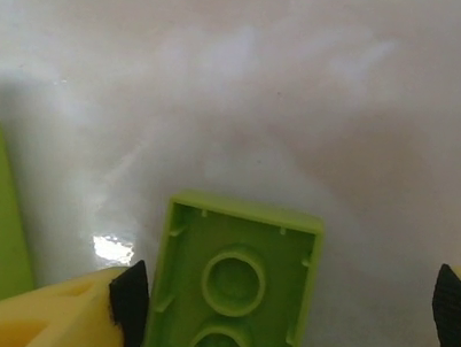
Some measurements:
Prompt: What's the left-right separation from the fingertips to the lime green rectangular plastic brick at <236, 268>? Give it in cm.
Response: left 1.1

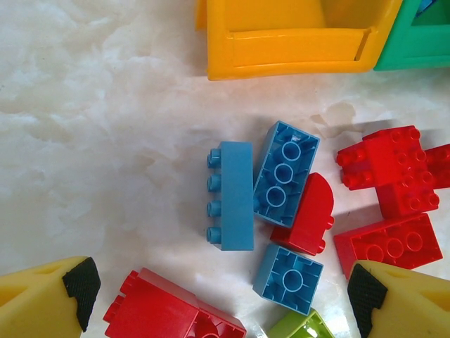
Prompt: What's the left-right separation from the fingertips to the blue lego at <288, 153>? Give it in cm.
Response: right 4.5

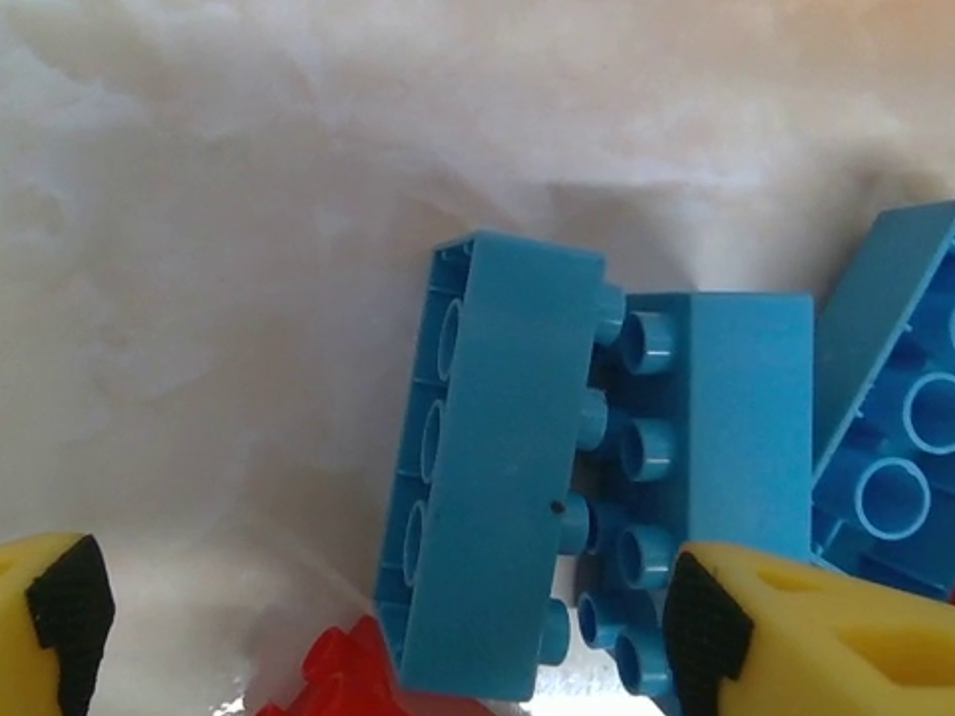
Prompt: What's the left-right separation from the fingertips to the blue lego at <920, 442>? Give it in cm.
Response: right 8.5

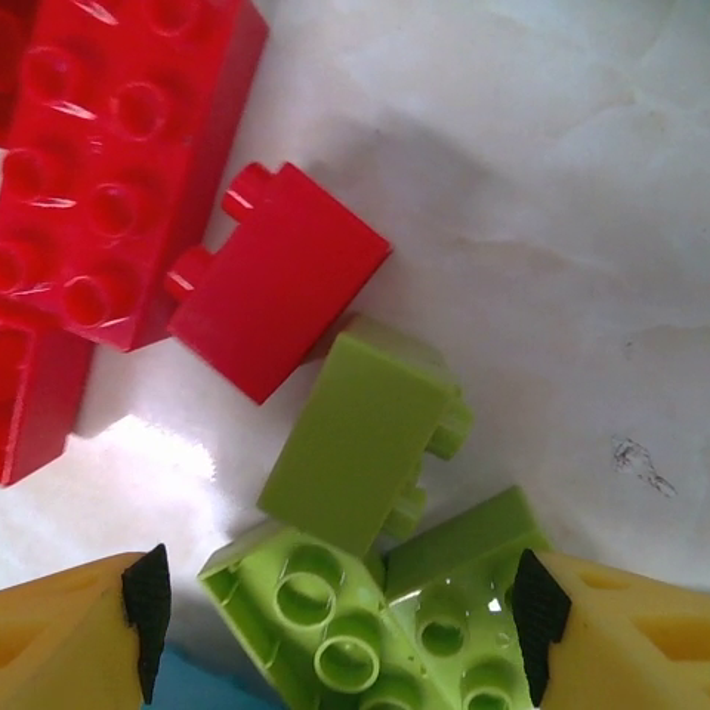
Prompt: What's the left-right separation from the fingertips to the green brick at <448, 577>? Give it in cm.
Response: right 2.0

